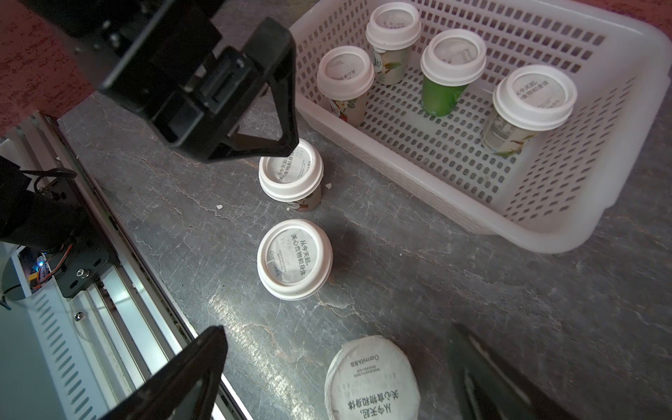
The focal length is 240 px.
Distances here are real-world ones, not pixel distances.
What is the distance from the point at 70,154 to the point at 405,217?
0.592 meters

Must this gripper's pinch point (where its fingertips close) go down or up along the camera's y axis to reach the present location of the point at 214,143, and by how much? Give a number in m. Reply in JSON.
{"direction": "up", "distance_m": 0.076}

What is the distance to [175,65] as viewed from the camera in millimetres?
93

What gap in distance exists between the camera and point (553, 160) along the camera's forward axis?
0.827ft

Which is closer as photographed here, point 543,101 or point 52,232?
point 543,101

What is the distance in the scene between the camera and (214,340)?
0.091 metres

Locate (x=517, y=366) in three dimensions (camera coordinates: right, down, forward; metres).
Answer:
(0.181, 0.146, 0.229)

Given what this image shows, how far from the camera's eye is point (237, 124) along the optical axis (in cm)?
10.5

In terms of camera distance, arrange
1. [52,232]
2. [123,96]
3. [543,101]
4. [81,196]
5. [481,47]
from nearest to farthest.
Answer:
[123,96], [543,101], [481,47], [52,232], [81,196]

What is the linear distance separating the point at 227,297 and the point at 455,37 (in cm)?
40.5

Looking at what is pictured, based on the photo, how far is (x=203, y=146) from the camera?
10.0 cm

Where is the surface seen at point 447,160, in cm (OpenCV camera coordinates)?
(15.4, -5.5, 31.2)

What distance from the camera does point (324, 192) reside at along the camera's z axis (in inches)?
12.83

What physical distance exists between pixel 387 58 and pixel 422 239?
23.3 cm

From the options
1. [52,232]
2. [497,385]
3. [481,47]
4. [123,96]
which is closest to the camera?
[497,385]

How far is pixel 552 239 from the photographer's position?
0.169m

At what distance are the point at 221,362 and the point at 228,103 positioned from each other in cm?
9.9

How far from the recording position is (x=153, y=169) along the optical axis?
1.237ft

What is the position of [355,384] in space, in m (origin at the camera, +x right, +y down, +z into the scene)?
(0.018, 0.131, 0.186)

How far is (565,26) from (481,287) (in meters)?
0.285

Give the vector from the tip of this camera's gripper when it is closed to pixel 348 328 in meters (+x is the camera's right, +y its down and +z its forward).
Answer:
(0.017, 0.076, 0.164)

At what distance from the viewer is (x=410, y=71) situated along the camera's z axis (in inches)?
14.89

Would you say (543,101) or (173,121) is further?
(543,101)

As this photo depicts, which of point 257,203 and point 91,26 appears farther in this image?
point 257,203

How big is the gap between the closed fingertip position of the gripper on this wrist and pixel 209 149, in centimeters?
9.1

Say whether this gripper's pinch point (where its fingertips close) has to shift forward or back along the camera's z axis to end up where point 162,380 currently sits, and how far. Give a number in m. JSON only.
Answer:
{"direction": "back", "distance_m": 0.026}

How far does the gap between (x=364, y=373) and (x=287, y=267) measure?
0.105 metres
